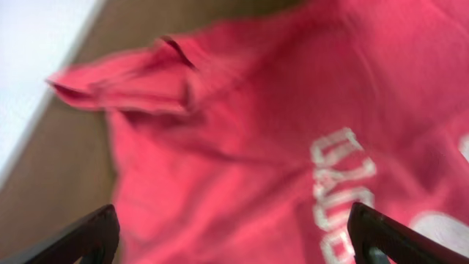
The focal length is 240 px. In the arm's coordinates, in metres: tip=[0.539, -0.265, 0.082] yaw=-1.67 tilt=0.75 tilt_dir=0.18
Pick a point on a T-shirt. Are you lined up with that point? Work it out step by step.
T-shirt: pixel (287, 114)
Where the gripper would land if lowered straight down: (261, 207)
Gap right in the picture ≈ 0.022 m
Gap up in the picture ≈ 0.070 m
Picture right, in the arm's axes = (cos(yaw), sin(yaw)) = (cos(-1.67), sin(-1.67)) = (-0.099, -0.995)
Picture up, in the arm's axes = (-sin(yaw), cos(yaw)) = (0.995, -0.099)
Move = gap right × picture right + gap up × picture up = 0.022 × (-0.099, -0.995) + 0.070 × (0.995, -0.099) = (0.067, -0.029) m
Goal = tip + move = (0.539, -0.265) + (0.067, -0.029) = (0.606, -0.294) m
Distance to move = √(0.067² + (-0.029)²) = 0.073 m
Lined up (within 0.02 m)? 0.073 ≥ 0.02, so no
